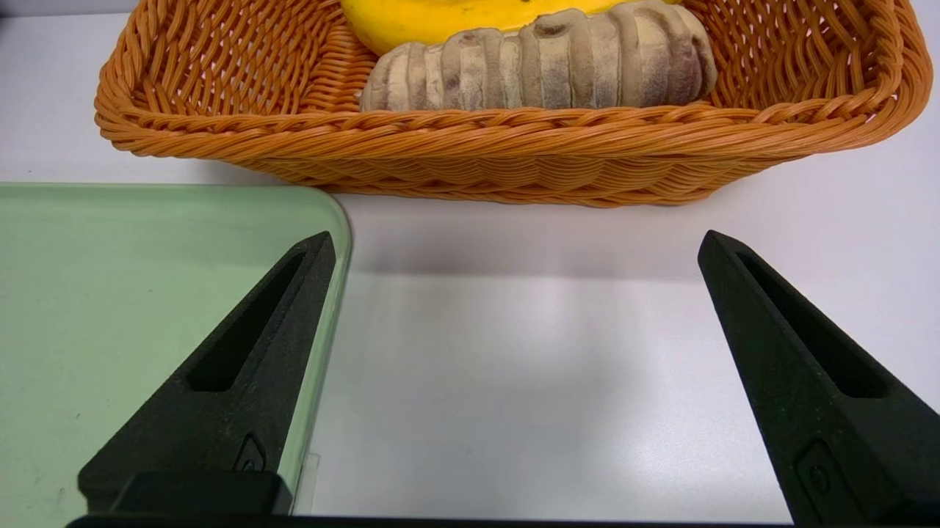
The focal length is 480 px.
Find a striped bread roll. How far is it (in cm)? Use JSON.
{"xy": [543, 62], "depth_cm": 18.3}
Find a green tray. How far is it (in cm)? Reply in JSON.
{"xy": [110, 293], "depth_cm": 24.9}
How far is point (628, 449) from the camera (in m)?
0.19
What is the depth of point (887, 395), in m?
0.07
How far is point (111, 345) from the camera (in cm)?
23.5
